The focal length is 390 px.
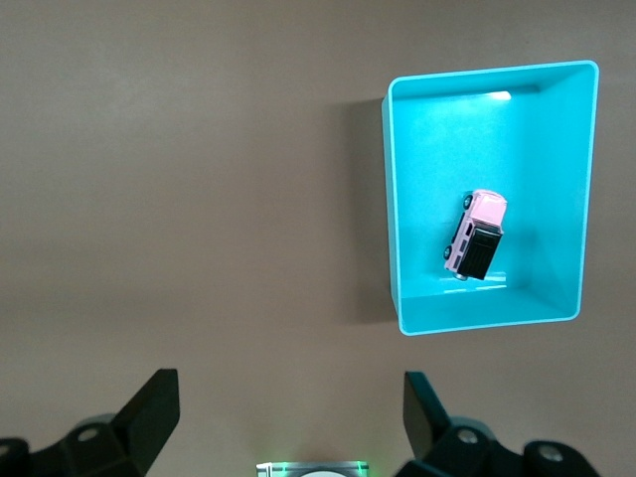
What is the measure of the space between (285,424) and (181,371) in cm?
19.7

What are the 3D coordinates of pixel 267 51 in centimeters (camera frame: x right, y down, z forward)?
(-7.1, -25.5, 51.6)

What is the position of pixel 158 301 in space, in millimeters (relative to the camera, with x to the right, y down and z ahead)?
(-251, 95, 594)

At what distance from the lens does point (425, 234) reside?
1.906ft

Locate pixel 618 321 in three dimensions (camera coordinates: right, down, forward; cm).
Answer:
(48.4, 13.2, 61.8)

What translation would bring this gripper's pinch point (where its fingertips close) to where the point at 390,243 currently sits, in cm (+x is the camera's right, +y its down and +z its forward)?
(11.2, -5.4, 39.5)

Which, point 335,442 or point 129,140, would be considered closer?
point 129,140

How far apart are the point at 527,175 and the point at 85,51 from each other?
0.641 meters

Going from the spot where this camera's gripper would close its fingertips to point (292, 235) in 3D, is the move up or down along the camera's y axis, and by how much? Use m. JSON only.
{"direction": "up", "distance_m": 0.067}

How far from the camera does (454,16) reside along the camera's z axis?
0.510 meters

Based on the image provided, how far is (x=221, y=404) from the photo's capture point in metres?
0.638

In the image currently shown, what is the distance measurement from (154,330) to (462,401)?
52.1cm

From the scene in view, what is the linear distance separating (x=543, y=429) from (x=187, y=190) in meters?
0.714

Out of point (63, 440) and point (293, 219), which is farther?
point (293, 219)

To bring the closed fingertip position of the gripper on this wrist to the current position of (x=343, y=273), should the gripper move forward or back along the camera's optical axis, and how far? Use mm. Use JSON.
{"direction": "forward", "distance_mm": 426}

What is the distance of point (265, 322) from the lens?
23.84 inches

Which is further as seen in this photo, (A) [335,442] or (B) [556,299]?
(A) [335,442]

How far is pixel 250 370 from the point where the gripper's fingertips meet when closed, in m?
0.495

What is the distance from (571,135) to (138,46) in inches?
22.73

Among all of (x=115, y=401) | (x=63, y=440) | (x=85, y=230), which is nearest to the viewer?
(x=63, y=440)

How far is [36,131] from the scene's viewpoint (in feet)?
1.747

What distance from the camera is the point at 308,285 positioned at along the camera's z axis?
593 millimetres

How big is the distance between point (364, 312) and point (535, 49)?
17.55 inches

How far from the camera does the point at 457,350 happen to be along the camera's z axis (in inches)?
24.56

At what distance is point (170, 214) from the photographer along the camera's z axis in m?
0.563

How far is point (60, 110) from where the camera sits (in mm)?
527

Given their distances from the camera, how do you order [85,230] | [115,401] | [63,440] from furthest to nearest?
1. [115,401]
2. [85,230]
3. [63,440]
